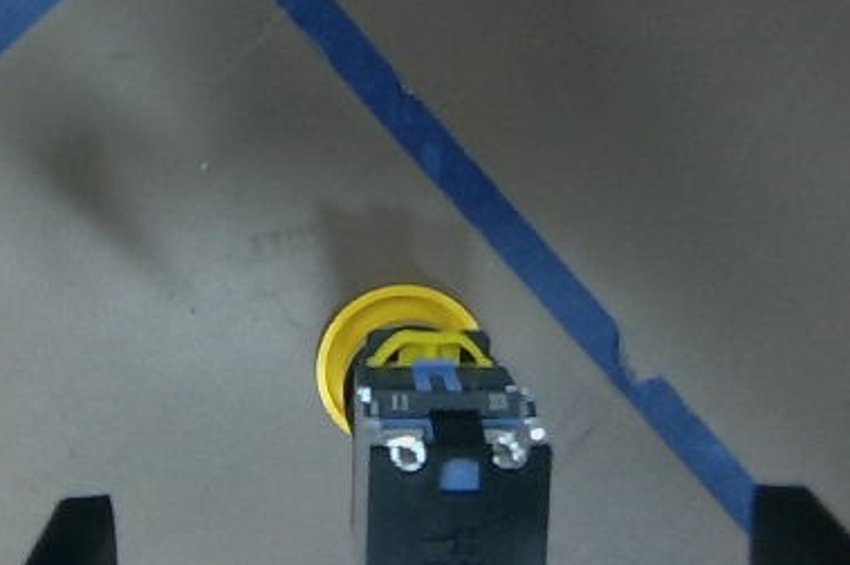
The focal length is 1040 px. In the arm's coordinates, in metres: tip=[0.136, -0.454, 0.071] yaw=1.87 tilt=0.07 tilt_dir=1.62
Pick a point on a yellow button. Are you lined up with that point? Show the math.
Yellow button: pixel (445, 496)
Where the gripper would land: (422, 504)
Gap right in the image ~ 0.004 m
Gap up in the image ~ 0.002 m
Image right, in the arm's axes = (cos(yaw), sin(yaw)) = (cos(1.87), sin(1.87)) = (-0.295, 0.956)
Image up, in the arm's axes = (-sin(yaw), cos(yaw)) = (-0.956, -0.295)
Move = gap right * image right + gap up * image up = 0.004 * (-0.295, 0.956) + 0.002 * (-0.956, -0.295) = (-0.003, 0.003) m
Goal = tip + move = (0.136, -0.454) + (-0.003, 0.003) = (0.133, -0.451) m
Distance to move = sqrt((-0.003)**2 + 0.003**2) = 0.004 m
Lined up (within 0.02 m)? 0.004 < 0.02, so yes
